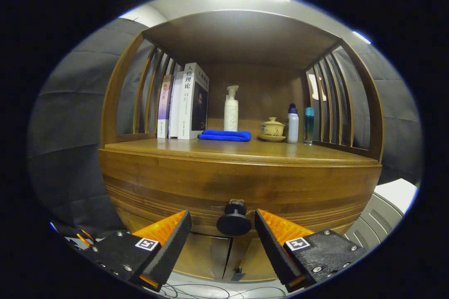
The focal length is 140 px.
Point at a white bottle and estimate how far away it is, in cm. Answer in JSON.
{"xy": [230, 103], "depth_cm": 39.3}
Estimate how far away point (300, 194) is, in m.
0.145
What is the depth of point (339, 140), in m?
0.256
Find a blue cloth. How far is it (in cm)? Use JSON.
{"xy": [210, 134], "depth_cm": 36.9}
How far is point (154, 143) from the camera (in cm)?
23.8
